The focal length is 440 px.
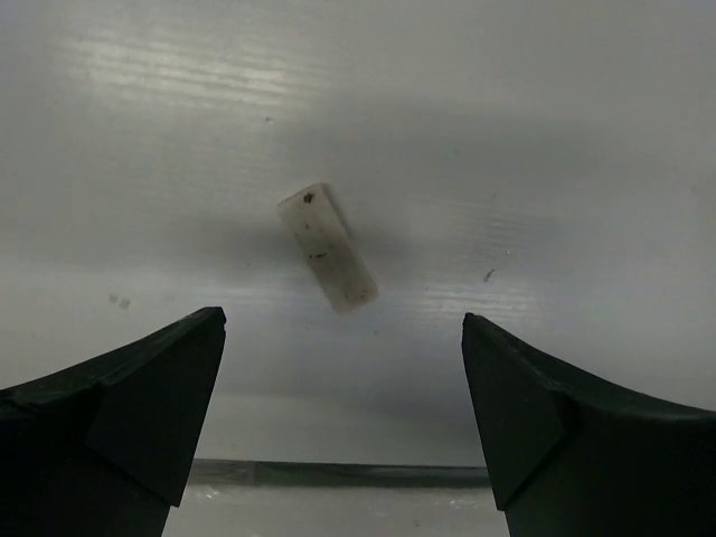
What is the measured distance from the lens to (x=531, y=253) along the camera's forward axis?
7.89 inches

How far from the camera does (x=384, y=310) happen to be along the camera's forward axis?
20.3cm

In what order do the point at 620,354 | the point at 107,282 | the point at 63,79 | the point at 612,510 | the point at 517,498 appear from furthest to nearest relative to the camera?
the point at 620,354 → the point at 107,282 → the point at 63,79 → the point at 517,498 → the point at 612,510

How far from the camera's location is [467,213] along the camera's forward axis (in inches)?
7.55

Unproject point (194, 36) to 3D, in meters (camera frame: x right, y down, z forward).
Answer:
(-0.061, -0.088, 0.161)

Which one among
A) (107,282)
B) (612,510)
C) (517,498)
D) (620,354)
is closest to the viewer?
(612,510)

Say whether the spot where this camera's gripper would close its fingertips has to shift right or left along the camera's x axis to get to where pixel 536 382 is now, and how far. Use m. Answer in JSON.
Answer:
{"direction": "right", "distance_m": 0.042}

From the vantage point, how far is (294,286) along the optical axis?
0.641ft

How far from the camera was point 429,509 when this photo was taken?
238 mm

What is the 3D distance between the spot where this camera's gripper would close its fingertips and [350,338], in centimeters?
5.8

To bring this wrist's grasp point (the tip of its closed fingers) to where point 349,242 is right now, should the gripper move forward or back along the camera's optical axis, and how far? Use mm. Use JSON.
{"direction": "forward", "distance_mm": 34}

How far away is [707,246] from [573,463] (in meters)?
0.192

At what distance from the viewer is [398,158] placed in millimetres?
182

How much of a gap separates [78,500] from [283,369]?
5.29 inches

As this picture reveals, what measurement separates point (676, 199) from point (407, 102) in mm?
132

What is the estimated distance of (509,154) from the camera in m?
0.185

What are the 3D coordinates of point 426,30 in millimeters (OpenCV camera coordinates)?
(26, -93, 168)

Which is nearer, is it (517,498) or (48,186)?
(517,498)

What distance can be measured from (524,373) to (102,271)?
6.79 inches

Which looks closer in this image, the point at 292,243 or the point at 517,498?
the point at 517,498

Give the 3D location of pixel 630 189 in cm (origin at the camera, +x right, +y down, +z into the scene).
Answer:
(12.2, -3.7, 19.5)

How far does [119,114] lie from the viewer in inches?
6.59

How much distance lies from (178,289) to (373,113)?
111 mm

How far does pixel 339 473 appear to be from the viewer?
230 millimetres

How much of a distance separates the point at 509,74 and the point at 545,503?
0.156 meters

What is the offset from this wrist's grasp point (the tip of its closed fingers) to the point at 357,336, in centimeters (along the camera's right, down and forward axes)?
(0.6, 1.3, 5.6)

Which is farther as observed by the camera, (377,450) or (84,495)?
(377,450)
